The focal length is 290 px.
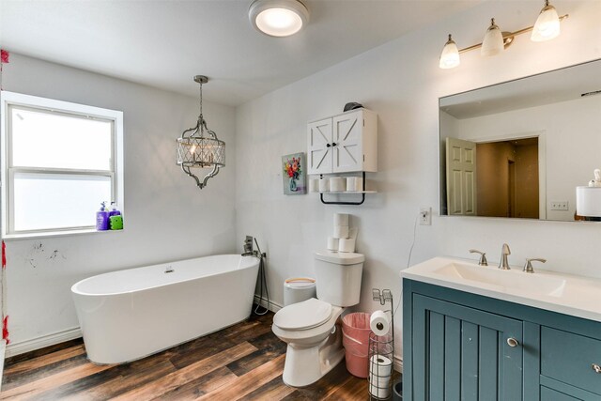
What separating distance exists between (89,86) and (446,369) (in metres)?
3.47

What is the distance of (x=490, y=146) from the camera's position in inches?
66.4

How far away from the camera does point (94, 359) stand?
219 cm

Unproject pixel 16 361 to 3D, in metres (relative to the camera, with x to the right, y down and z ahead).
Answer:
(-2.22, 1.26, 2.23)

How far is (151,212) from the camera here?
3029mm

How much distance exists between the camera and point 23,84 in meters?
2.32

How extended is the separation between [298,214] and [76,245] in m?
2.04

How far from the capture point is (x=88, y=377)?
2.03m

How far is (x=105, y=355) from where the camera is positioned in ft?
7.11

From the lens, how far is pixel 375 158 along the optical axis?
2.18 metres

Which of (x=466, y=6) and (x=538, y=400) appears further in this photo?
(x=466, y=6)

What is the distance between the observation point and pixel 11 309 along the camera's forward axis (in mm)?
2299

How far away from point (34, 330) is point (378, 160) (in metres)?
3.16

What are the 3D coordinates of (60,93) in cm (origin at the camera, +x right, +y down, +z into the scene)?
(-209, -93, 248)

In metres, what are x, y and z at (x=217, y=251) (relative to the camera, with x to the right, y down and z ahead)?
(-1.03, 0.63, 3.55)

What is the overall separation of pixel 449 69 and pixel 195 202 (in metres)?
2.81

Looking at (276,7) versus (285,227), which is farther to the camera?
(285,227)

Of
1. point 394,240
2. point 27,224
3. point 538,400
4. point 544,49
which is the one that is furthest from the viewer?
point 27,224

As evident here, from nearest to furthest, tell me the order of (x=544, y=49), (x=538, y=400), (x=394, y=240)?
(x=538, y=400) → (x=544, y=49) → (x=394, y=240)

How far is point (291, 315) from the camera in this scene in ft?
6.70

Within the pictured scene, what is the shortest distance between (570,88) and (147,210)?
342 cm

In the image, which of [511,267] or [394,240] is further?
[394,240]

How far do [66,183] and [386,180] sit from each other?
2981 millimetres
